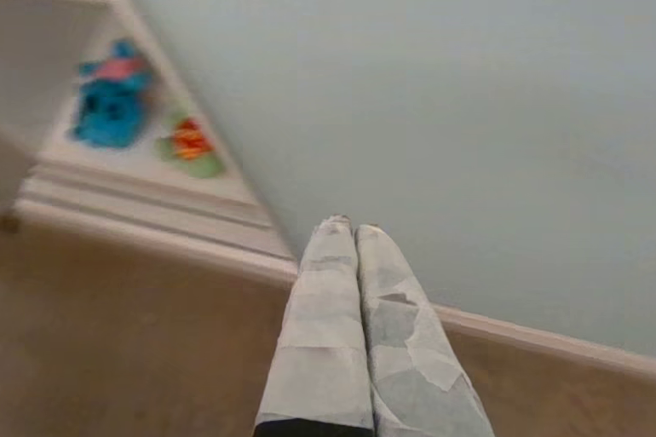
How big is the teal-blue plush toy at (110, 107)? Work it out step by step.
True span ~ 19.3 cm
Opposite edges: (106, 147), (119, 40)
Apparent span = sqrt((119 - 106)**2 + (147 - 40)**2) = 108 px
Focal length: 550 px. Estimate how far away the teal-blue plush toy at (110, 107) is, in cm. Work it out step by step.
Depth = focal length * true span / apparent span = 550 * 19.3 / 108 = 98.3 cm
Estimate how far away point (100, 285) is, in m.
1.027
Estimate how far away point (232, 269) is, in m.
0.989
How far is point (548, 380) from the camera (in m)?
0.849
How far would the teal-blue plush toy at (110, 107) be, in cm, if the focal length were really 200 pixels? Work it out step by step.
Depth = focal length * true span / apparent span = 200 * 19.3 / 108 = 35.7 cm
